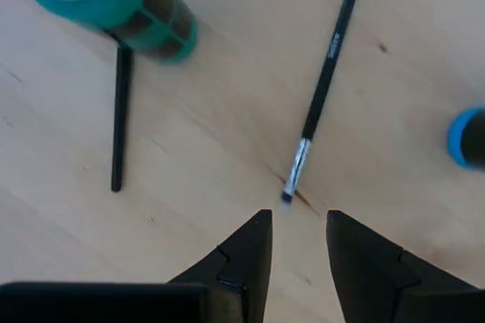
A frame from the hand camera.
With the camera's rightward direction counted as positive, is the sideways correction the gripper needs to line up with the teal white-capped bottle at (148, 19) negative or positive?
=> Negative.
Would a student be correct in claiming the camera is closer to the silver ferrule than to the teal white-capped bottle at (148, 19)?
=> No.
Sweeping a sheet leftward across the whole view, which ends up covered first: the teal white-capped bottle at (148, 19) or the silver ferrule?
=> The silver ferrule.
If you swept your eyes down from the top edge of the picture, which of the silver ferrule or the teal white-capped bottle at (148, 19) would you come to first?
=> The teal white-capped bottle.
